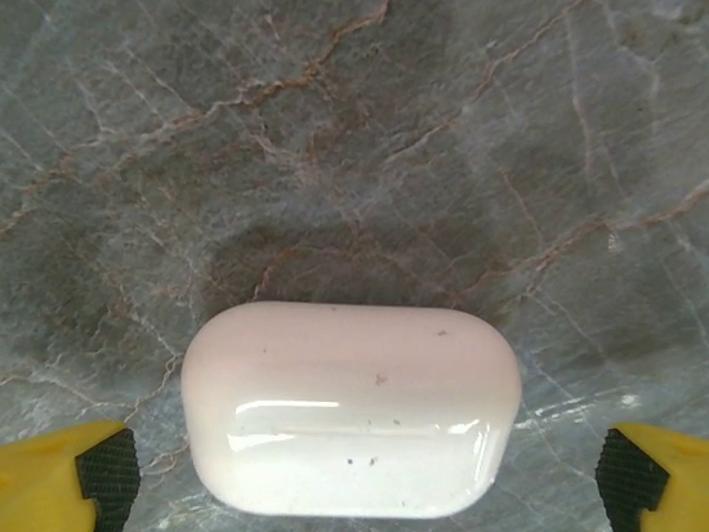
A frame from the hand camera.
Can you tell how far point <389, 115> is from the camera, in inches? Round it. Point <389, 115> appears at a camera distance of 3in.
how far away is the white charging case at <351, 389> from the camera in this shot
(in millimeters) The white charging case at <351, 389> lies at roughly 86mm from the camera.
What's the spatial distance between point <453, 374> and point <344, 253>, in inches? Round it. The distance separating point <453, 374> and point <344, 253> is roughly 1in.
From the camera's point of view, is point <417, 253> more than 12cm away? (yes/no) No
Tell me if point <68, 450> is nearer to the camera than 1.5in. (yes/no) No
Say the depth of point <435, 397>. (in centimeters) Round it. Point <435, 397> has a depth from the camera of 9cm.
